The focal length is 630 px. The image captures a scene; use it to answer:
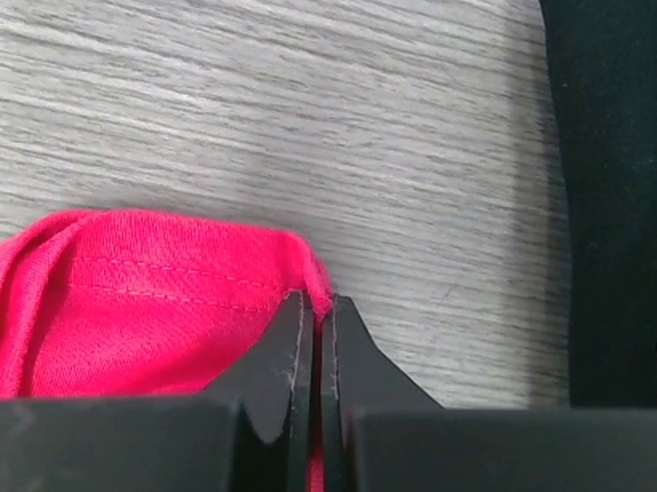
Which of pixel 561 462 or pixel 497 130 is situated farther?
pixel 497 130

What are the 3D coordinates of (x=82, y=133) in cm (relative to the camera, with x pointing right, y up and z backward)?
(-5.9, 2.7, -15.0)

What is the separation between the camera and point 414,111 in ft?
0.525

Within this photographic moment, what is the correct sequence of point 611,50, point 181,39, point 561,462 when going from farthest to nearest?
1. point 181,39
2. point 611,50
3. point 561,462

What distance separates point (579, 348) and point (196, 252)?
9.0 centimetres

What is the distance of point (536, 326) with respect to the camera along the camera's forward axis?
0.163 m

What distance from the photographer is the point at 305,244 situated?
0.486 ft

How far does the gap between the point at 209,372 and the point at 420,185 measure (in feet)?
0.228

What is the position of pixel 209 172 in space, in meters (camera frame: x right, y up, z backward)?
(-0.029, 0.018, -0.153)

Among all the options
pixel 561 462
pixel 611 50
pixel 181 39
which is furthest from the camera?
pixel 181 39

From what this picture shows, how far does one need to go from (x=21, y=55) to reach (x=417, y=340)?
11.8cm

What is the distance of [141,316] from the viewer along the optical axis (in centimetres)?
14.4

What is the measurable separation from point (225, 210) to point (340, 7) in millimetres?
59

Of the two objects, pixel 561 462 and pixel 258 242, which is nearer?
pixel 561 462

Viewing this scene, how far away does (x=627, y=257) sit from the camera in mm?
131

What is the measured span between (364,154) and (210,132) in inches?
1.52

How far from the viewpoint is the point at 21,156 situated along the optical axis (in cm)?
14.8

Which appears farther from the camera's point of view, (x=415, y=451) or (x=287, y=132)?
(x=287, y=132)

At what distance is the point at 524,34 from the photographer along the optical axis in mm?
164

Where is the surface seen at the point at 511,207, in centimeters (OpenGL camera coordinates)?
(4.8, 1.0, -16.3)

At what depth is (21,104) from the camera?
0.148 metres

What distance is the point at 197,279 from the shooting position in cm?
14.6
